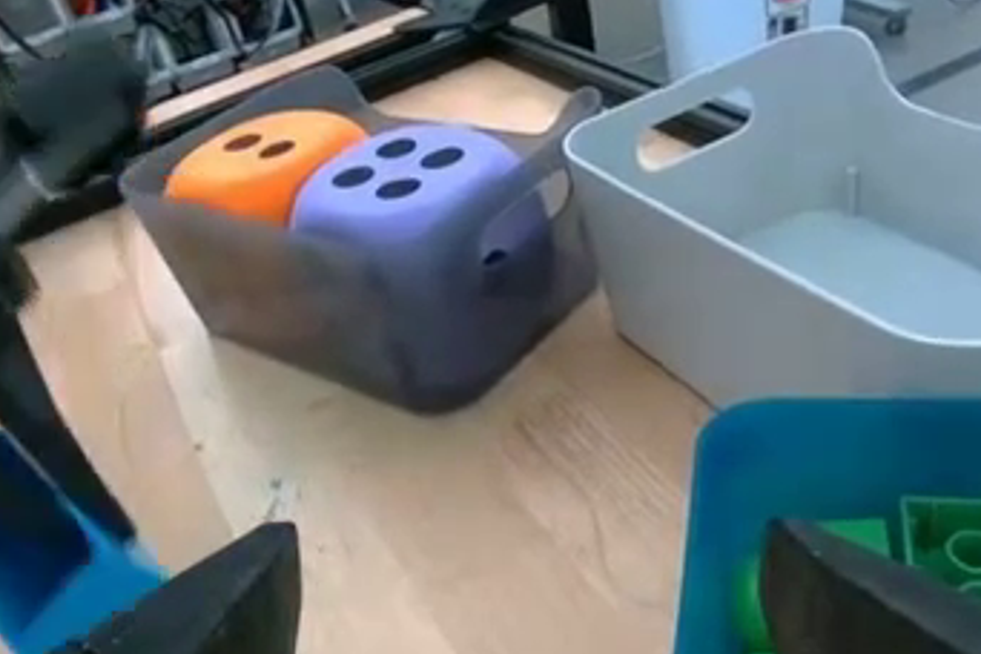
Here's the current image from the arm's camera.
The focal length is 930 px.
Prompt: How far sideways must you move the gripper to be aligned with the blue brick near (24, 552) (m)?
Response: left: 0.11

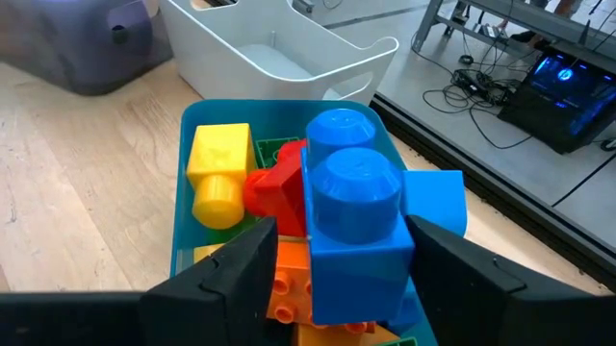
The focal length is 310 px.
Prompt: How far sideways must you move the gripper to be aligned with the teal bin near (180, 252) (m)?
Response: left: 0.07

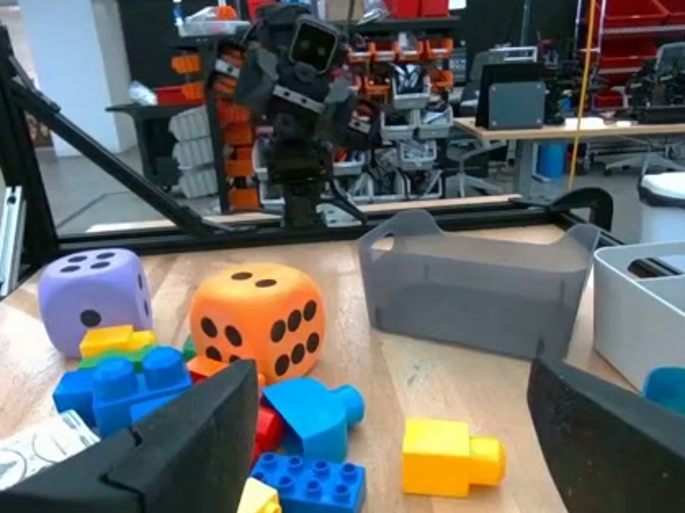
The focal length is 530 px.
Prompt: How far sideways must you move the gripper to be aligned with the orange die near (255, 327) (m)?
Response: left: 0.07

